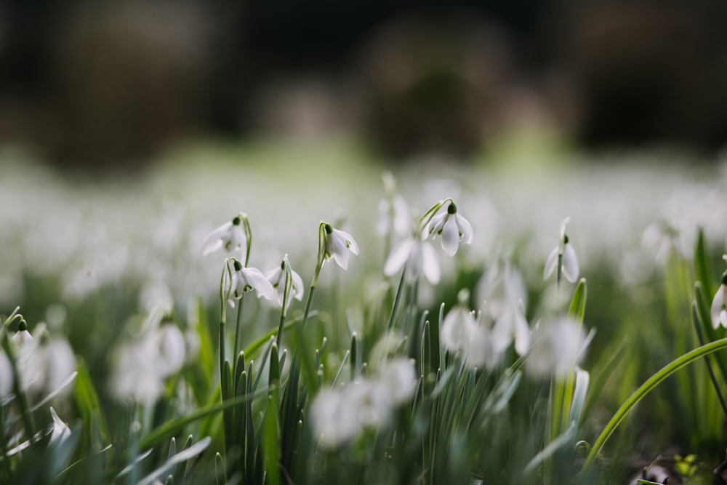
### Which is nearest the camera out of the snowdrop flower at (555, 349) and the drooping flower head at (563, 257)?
the snowdrop flower

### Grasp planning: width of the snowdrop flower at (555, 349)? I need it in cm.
roughly 2.3 cm

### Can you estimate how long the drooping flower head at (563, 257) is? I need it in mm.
roughly 34 mm

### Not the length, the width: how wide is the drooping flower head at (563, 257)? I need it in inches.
roughly 0.6 in

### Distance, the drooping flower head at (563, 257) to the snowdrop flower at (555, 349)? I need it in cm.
roughly 7.9 cm

